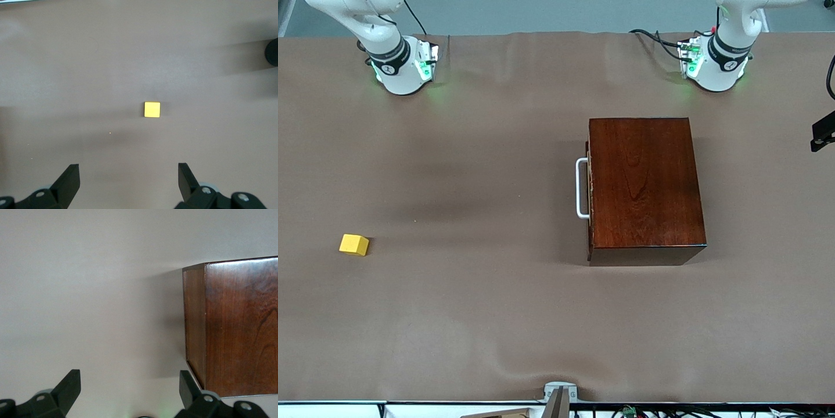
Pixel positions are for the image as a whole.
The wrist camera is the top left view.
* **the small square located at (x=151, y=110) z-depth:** 55.0 centimetres.
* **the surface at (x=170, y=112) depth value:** 59.7 centimetres.
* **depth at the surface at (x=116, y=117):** 60.6 centimetres.
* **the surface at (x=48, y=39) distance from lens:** 58.8 centimetres.
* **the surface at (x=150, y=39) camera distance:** 57.7 centimetres.
